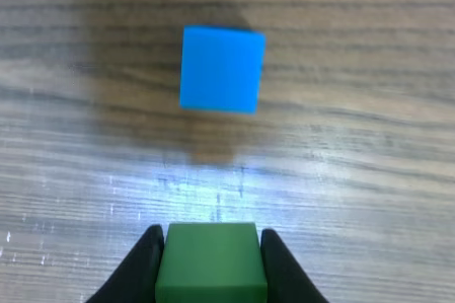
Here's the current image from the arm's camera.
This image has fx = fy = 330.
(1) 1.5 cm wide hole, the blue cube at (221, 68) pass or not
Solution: no
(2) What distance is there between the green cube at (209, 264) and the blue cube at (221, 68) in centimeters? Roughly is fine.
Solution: approximately 6 cm
